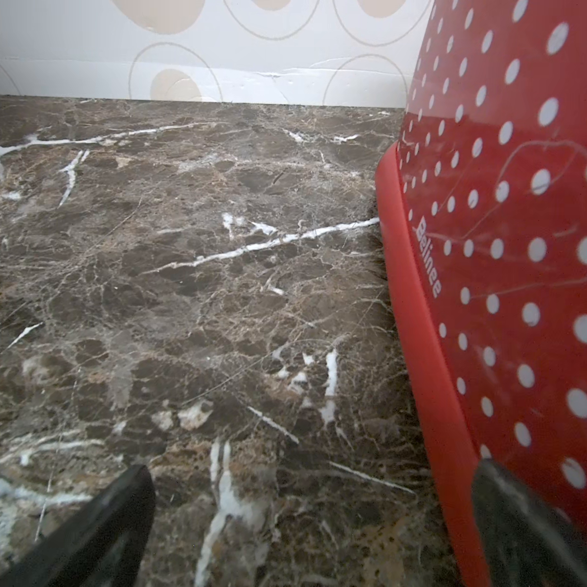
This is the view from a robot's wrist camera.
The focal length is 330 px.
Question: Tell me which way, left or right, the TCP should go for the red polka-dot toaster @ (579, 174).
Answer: right

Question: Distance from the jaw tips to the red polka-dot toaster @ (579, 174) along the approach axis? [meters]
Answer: 0.020

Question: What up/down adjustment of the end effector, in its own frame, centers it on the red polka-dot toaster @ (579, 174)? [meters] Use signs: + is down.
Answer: -0.076

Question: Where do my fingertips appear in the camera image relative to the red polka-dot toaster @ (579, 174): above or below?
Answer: below

